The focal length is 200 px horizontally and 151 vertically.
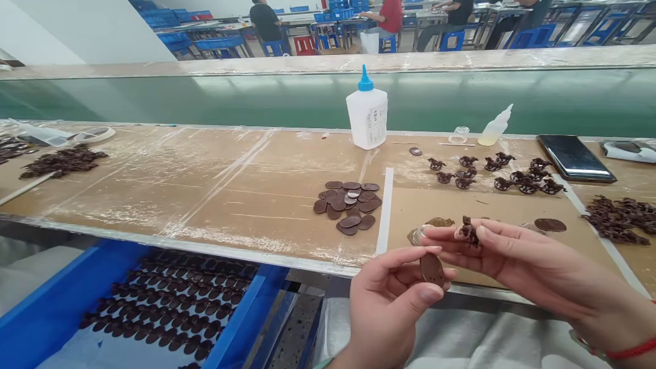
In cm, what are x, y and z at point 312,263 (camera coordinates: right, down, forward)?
(-1.9, 14.9, 29.8)

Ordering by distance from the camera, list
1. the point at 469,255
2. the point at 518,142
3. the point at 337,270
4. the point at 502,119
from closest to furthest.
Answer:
the point at 469,255 → the point at 337,270 → the point at 502,119 → the point at 518,142

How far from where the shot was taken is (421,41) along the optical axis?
2918mm

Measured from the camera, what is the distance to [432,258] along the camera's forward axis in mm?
165

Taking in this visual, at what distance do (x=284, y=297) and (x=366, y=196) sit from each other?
358 mm

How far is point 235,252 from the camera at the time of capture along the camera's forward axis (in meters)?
0.341

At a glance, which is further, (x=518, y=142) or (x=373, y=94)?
(x=518, y=142)

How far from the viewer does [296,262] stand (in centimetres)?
30.6

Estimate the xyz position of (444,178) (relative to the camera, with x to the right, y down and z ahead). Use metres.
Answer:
(0.218, -0.015, 0.345)

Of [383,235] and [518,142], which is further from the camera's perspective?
[518,142]

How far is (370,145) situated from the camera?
0.438 meters

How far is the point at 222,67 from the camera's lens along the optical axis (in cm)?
125.0

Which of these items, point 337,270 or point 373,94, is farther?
point 373,94

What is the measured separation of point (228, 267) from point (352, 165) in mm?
456

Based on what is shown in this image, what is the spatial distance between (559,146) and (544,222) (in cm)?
29.1

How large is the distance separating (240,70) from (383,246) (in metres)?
1.436

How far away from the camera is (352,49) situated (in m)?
2.737

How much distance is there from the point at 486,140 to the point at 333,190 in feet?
1.212

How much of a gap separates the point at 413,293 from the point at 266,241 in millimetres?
251

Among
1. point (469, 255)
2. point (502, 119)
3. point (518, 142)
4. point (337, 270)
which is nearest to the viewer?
point (469, 255)

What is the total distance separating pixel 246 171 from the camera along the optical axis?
1.567 ft

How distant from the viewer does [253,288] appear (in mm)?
395

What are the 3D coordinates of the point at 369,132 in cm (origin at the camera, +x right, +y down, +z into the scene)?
(8.7, -14.4, 40.3)
